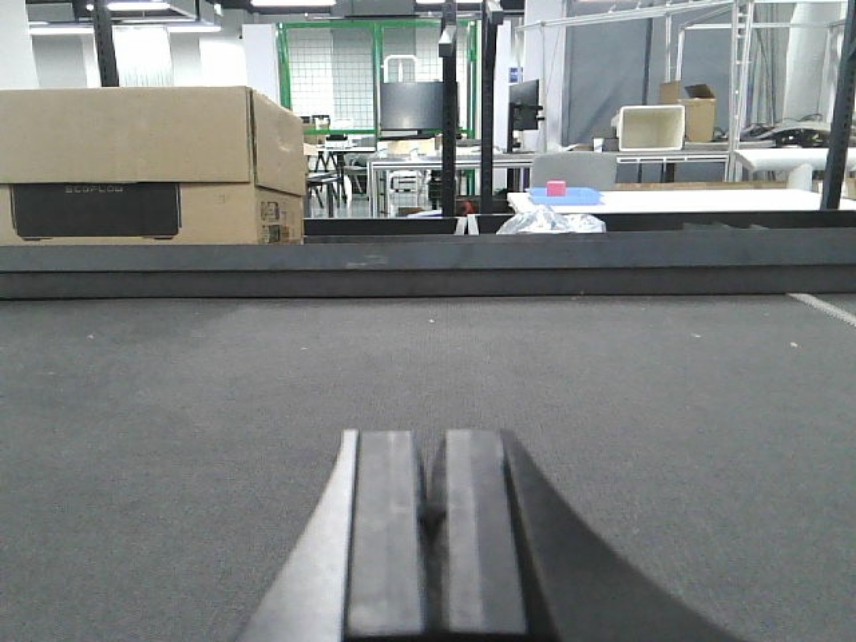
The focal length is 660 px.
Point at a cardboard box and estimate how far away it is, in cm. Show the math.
Position in the image: (123, 163)
Opposite edges: (153, 87), (153, 241)
Span in the image = 241 - 87 = 154 px
True span ≈ 21.7 cm
Depth = focal length · true span / span in the image = 660 · 21.7 / 154 = 93.0 cm
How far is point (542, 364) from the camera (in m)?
0.68
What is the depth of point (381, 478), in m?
0.10
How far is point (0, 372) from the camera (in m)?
0.68
